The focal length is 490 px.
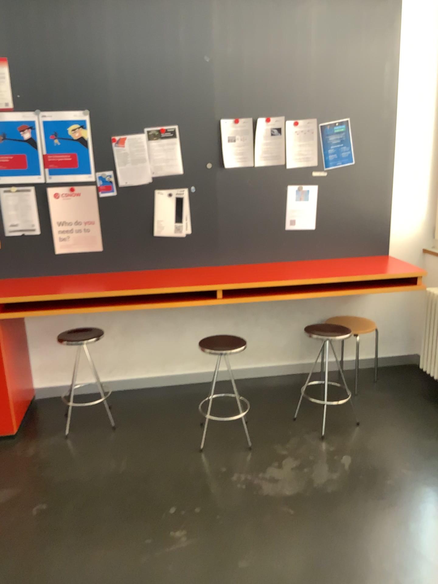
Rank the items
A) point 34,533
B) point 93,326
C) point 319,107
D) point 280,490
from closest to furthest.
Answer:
1. point 34,533
2. point 280,490
3. point 319,107
4. point 93,326

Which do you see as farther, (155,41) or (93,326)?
(93,326)

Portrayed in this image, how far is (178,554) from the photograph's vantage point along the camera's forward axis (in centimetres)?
205

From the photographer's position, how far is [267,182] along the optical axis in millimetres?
3311

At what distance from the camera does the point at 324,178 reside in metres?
3.36

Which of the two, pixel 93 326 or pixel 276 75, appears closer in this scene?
pixel 276 75

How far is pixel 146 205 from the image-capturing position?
3.23 metres

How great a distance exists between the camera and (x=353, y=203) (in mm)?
3426

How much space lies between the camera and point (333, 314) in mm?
3730

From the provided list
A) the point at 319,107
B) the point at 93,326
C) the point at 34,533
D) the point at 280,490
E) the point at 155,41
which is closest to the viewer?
the point at 34,533

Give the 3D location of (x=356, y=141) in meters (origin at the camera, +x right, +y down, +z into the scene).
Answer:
(0.94, -0.98, 3.33)

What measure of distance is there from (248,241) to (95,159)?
115cm

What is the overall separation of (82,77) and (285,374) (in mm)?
2477

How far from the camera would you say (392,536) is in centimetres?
210

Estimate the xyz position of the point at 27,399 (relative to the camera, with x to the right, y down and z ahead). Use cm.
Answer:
(-122, 73, 313)

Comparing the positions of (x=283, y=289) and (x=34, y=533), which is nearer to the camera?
(x=34, y=533)

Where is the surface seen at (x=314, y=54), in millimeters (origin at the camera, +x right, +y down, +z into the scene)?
(627, -1495, 3160)

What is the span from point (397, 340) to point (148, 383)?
6.40ft

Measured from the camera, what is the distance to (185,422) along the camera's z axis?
3109mm

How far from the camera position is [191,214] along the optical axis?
3.29m

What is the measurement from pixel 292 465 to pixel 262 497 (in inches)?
12.3

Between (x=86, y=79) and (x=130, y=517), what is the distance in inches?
97.9

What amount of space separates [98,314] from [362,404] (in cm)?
186
